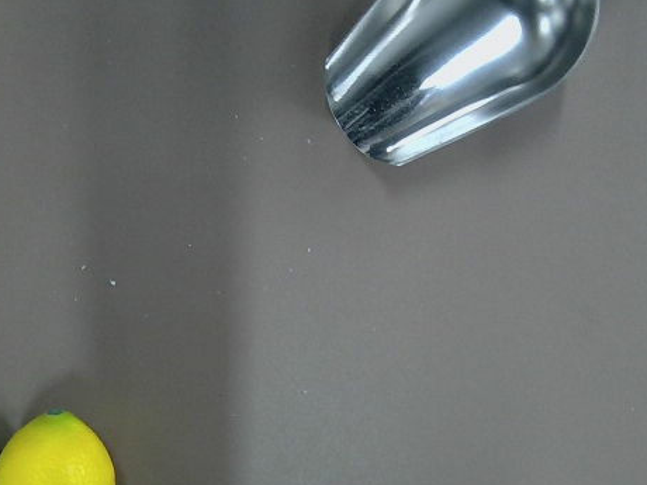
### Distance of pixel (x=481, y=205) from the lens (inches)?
14.8

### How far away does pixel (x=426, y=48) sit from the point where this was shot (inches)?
13.7

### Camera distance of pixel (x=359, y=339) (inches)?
15.2

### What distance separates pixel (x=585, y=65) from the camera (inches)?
14.5

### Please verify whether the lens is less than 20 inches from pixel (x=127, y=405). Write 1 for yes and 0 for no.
1

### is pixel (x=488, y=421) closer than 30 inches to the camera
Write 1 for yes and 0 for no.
1

